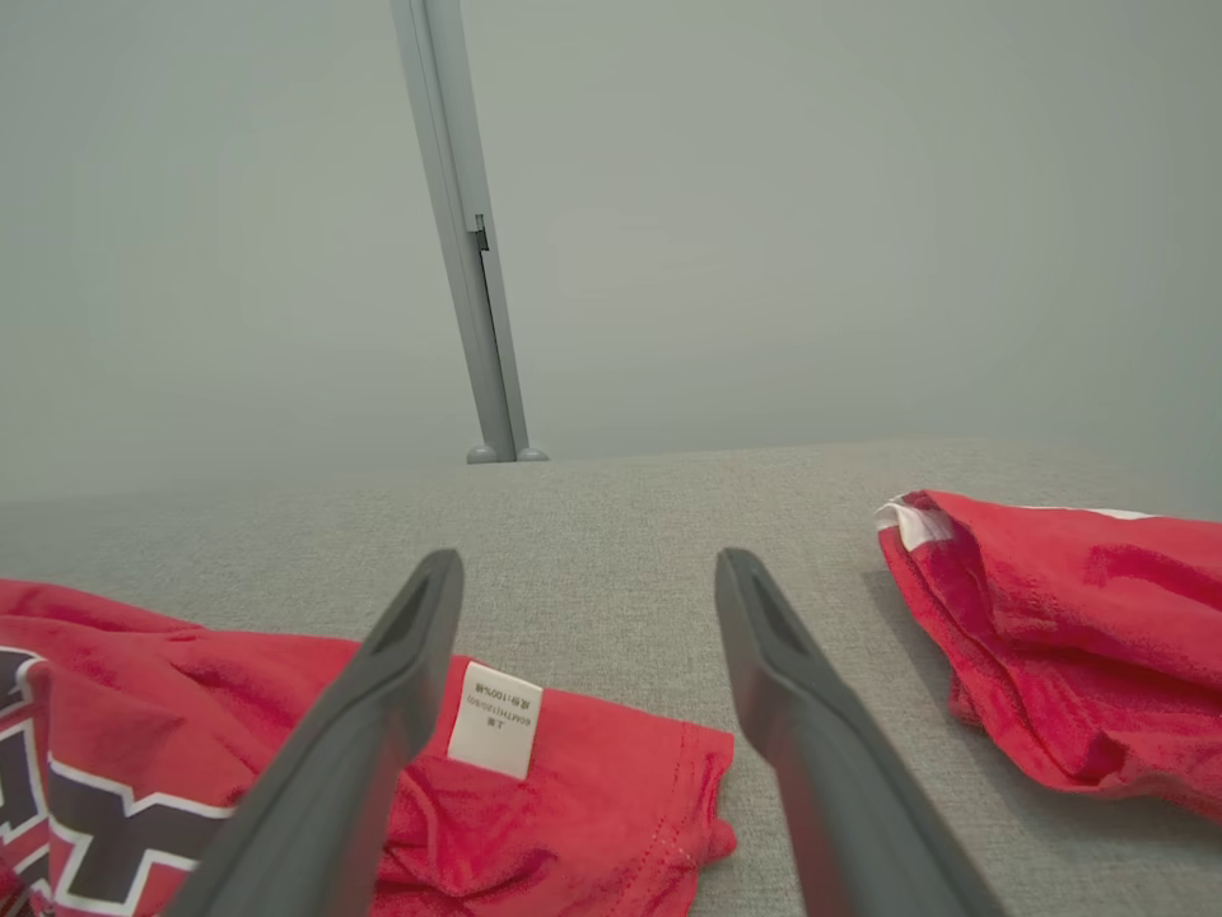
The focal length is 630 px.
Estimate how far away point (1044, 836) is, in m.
0.19
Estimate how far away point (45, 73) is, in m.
0.62
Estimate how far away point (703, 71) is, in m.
0.55
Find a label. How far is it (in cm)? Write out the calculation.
Pixel: (495, 717)
Endpoints: (458, 711), (535, 729)
Size in the image = √((535 − 458)² + (729 − 711)²) = 79 px
Real size ≈ 2.4 cm
Depth = focal length × real size / size in the image = 630 × 2.4 / 79 = 19.1 cm
